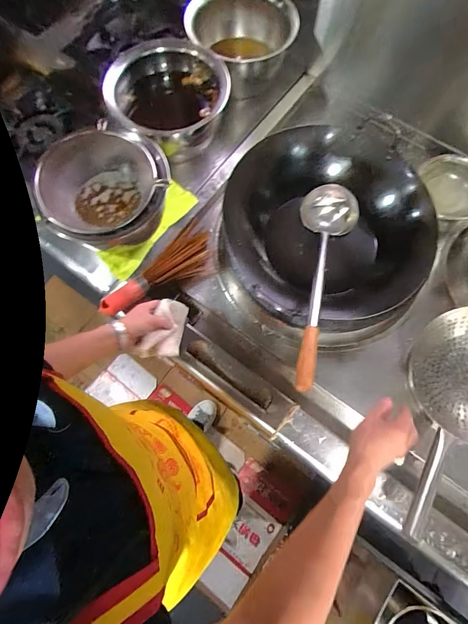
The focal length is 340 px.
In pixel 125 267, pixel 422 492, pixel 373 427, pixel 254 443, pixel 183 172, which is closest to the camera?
pixel 373 427

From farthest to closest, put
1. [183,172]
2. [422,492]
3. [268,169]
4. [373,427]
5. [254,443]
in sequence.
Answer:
[254,443], [183,172], [268,169], [422,492], [373,427]

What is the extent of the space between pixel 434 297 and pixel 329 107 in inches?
25.30

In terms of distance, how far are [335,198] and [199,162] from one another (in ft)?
1.223

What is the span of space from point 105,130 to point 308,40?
683 millimetres

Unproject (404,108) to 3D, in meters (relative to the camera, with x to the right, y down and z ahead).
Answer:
(0.522, -0.622, 1.032)

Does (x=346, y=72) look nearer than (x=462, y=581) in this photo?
No

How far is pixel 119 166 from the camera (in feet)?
2.495

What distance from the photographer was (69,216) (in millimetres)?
740

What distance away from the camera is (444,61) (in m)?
0.882

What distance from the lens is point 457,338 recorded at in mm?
786

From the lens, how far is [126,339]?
647 mm

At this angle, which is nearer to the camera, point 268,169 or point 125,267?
point 268,169

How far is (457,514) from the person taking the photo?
0.748 metres

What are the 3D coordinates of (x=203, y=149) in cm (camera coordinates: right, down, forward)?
(-8.1, -43.2, 89.9)

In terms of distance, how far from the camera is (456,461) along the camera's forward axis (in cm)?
73.5

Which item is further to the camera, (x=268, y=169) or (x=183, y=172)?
(x=183, y=172)

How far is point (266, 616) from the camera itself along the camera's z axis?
0.339m

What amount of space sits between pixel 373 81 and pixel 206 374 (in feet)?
3.181

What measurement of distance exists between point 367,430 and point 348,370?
32.4 cm

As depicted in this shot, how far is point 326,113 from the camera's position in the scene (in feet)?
3.378

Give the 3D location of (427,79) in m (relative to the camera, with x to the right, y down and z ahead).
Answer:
(0.539, -0.647, 0.941)

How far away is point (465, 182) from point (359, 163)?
32.7 cm
